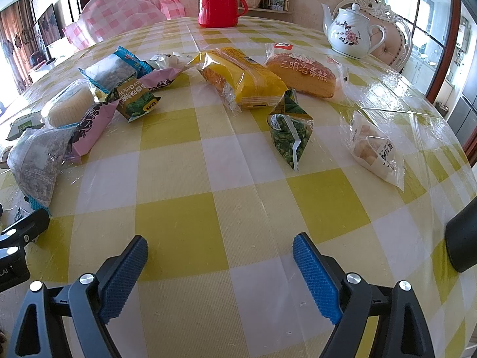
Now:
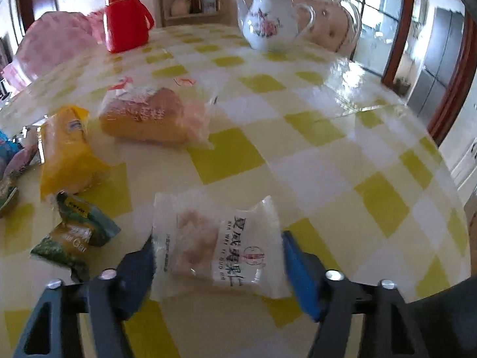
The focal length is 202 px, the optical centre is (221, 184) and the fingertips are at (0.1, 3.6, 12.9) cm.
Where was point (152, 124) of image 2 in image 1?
[316, 80]
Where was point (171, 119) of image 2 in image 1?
[331, 81]
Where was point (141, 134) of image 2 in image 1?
[298, 86]
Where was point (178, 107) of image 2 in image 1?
[333, 75]
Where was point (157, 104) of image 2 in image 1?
[320, 67]
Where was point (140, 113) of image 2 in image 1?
[310, 70]
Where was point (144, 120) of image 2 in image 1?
[312, 75]
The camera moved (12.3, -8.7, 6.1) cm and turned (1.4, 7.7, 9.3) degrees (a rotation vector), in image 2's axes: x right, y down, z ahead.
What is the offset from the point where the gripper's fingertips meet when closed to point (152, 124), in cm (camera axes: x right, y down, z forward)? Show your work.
Match in image 1: (316, 80)
Lens distortion: too large to triangulate
Estimated depth ≈ 15.4 cm
Right of the camera ≈ -5.7 cm
Down from the camera ≈ -4.9 cm
Offset = (right, down, depth) − fingertips = (-5.7, -4.9, 15.4) − (0.1, 3.6, 12.9) = (-5.8, -8.5, 2.5) cm
Would closing now pinch that exact spot? no
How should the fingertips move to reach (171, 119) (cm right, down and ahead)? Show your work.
Match in image 1: (331, 81)
Lens distortion: too large to triangulate
Estimated depth ≈ 15.2 cm
Right of the camera ≈ -4.0 cm
Down from the camera ≈ -5.1 cm
Offset = (right, down, depth) − fingertips = (-4.0, -5.1, 15.2) − (0.1, 3.6, 12.9) = (-4.1, -8.7, 2.3) cm
Would closing now pinch that exact spot? no
